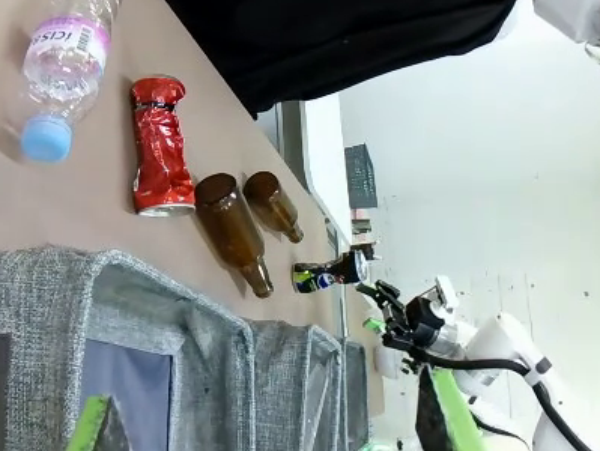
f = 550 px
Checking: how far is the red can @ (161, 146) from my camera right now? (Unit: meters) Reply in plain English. The red can @ (161, 146) sits 0.466 meters from the camera.
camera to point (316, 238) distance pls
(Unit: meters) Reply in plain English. From where the picture was taken, point (316, 238) is about 1.213 meters away.
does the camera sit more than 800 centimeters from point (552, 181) no
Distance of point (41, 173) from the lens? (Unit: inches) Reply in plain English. Seen from the camera, point (41, 173) lies at a depth of 13.7 inches.
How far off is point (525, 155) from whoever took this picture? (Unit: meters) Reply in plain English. From the lens, point (525, 155) is about 3.449 meters away.
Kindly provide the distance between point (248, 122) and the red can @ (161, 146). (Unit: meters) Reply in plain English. The Euclidean distance from point (248, 122) to the red can @ (161, 146) measures 0.390 meters.
